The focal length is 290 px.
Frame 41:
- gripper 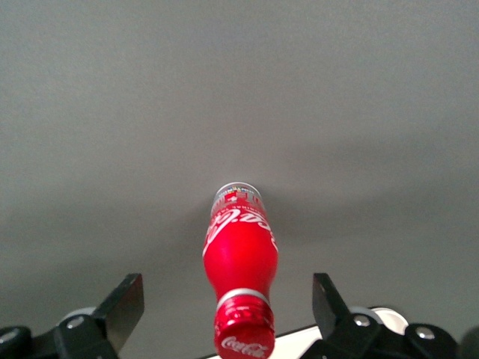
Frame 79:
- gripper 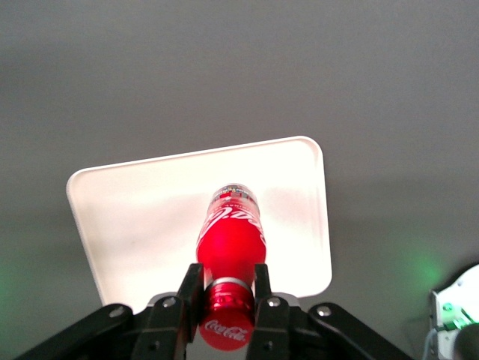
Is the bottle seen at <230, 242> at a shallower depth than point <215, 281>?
No

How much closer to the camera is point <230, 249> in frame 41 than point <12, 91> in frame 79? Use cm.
21.1cm

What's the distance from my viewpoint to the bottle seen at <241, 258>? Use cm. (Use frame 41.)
16.7cm

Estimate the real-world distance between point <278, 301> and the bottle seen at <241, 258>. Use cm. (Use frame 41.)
19.0cm

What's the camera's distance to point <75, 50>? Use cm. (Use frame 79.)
37.3cm

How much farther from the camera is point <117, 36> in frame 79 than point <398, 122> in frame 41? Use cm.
8.4cm

